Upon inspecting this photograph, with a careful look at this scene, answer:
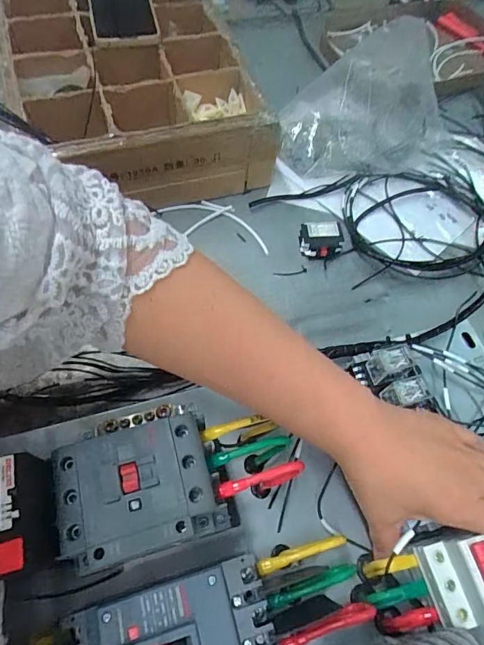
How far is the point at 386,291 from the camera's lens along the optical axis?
0.484m

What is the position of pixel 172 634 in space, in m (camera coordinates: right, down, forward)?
(-0.043, 0.192, 0.255)

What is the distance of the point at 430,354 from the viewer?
41.6 centimetres

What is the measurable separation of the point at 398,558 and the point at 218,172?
1.425ft

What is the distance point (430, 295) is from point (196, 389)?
0.948 ft

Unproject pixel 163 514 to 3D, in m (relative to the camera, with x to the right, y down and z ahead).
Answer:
(-0.047, 0.115, 0.248)

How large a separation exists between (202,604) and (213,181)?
1.414 ft

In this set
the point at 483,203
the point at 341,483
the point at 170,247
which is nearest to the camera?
the point at 170,247

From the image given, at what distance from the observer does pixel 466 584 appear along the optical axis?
11.67 inches

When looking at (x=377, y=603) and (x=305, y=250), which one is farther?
(x=305, y=250)

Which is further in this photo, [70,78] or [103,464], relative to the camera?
[70,78]

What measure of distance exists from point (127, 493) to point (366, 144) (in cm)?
51.8

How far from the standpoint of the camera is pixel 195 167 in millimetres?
485

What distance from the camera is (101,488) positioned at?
253mm

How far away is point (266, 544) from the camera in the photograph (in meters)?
0.346

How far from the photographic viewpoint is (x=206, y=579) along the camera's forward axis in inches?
10.74

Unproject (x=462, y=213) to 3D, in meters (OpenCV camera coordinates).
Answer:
(0.289, -0.144, 0.546)

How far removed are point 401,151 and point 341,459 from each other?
47.8 cm

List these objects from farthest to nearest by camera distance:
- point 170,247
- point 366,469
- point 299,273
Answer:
point 299,273 > point 366,469 > point 170,247

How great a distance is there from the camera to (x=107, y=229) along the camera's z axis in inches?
8.52

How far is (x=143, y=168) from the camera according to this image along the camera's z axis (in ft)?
1.517

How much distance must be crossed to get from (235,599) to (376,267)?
0.366 m

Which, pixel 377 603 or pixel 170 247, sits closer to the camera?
pixel 170 247
